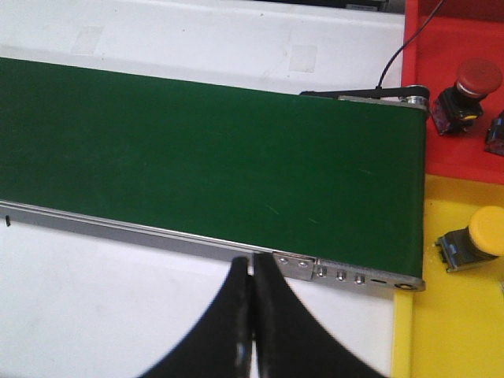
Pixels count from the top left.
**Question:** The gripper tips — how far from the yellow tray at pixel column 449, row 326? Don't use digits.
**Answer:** Two hundred eighty-five millimetres

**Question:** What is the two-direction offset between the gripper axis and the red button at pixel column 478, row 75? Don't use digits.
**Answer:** Right one hundred ninety-six millimetres / up thirty-seven millimetres

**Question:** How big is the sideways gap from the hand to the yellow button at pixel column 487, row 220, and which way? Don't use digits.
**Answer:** Right one hundred seventy-one millimetres

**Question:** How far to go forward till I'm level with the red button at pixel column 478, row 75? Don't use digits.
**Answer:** Two hundred fifty-eight millimetres

